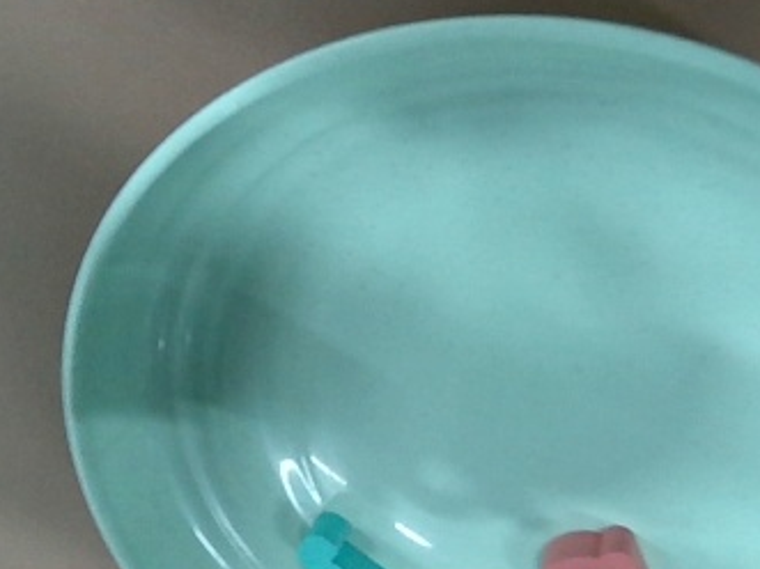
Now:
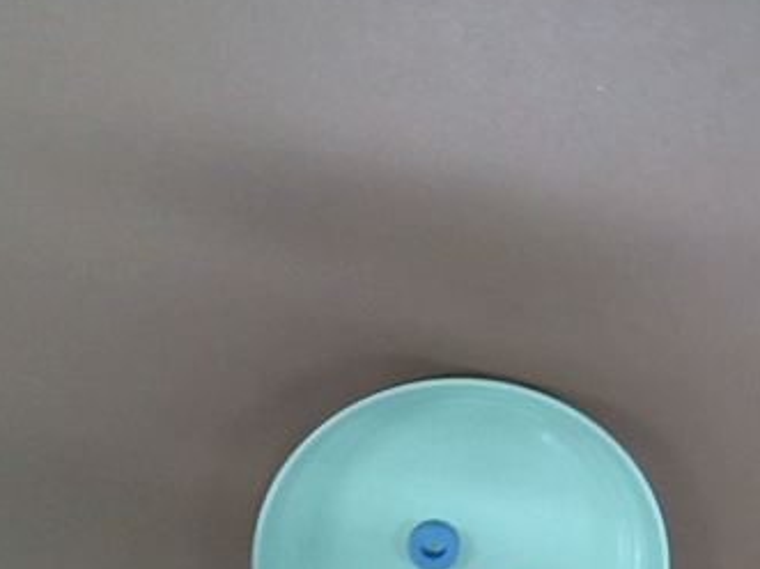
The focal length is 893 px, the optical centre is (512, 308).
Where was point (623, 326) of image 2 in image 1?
out of view
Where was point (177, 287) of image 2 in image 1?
out of view
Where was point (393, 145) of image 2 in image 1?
out of view
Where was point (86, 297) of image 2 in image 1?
out of view
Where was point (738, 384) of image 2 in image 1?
out of view
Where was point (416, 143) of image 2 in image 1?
out of view
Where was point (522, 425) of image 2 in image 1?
out of view
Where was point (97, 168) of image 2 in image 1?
out of view
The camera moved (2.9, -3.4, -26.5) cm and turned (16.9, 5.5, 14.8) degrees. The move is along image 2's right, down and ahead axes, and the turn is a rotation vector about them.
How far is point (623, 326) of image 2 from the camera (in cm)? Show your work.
Match in image 1: out of view, so can't triangulate
Estimated depth: about 42.3 cm
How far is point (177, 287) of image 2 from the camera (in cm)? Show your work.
Match in image 1: out of view, so can't triangulate
Estimated depth: about 41.7 cm
